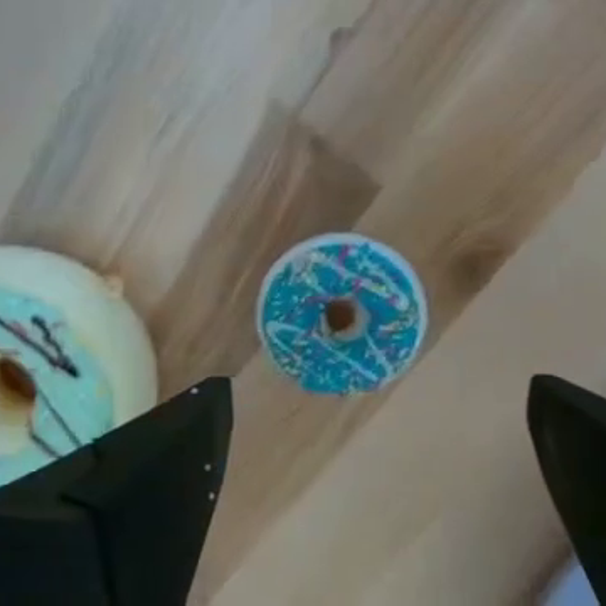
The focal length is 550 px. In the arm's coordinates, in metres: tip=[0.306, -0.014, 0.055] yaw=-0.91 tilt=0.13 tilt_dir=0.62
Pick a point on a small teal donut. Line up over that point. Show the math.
Small teal donut: at (339, 317)
Going straight down, the gripper lands at: (371, 342)
Gap right in the image ≈ -0.009 m
Gap up in the image ≈ 0.007 m
Image right, in the arm's axes = (cos(yaw), sin(yaw)) = (cos(-0.91), sin(-0.91)) = (0.614, -0.790)
Image up, in the arm's axes = (-sin(yaw), cos(yaw)) = (0.790, 0.614)
Move = gap right × image right + gap up × image up = -0.009 × (0.614, -0.790) + 0.007 × (0.790, 0.614) = (0.000, 0.011) m
New position = tip + move = (0.306, -0.014) + (0.000, 0.011) = (0.306, -0.003) m
Distance to move = √(0.000² + 0.011²) = 0.011 m
Lined up already (within 0.02 m)? 0.011 < 0.02, so yes
